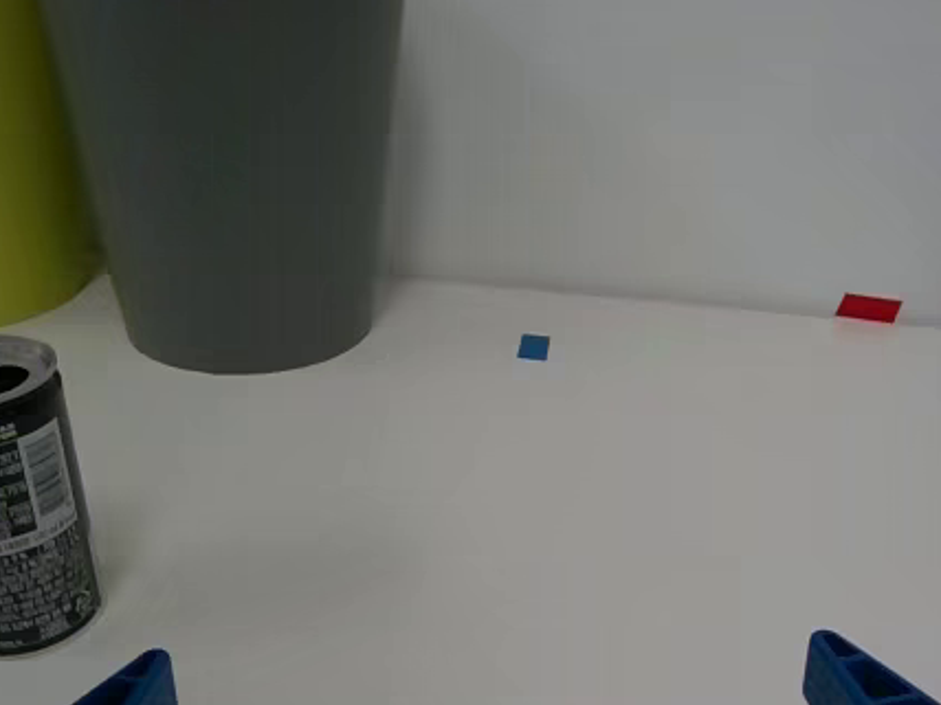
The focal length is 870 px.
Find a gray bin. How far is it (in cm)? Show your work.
Location: (231, 143)
Endpoints: (82, 147), (383, 166)
Size in the image = √((383 − 82)² + (166 − 147)²) = 302 px
Real size ≈ 16.2 cm
Depth = focal length × real size ÷ size in the image = 870 × 16.2 ÷ 302 = 46.7 cm
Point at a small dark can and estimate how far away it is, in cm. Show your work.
Location: (31, 563)
Endpoints: (34, 341), (34, 651)
Size in the image = 651 − 341 = 310 px
Real size ≈ 11.0 cm
Depth = focal length × real size ÷ size in the image = 870 × 11.0 ÷ 310 = 30.9 cm
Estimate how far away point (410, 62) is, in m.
0.585
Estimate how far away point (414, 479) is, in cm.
42.4
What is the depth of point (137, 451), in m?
0.431
